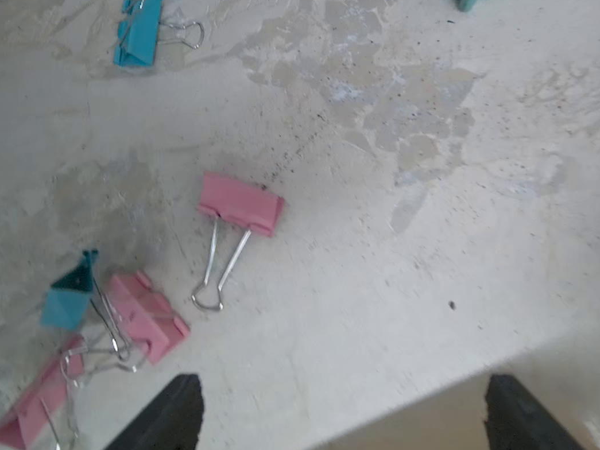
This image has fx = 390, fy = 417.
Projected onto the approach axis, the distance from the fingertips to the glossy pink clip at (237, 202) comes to 14.4 centimeters.
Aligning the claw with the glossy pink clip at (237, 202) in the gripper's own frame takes 6.8 centimeters left and 3.5 centimeters down.
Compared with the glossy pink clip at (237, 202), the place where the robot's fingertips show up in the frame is lower.
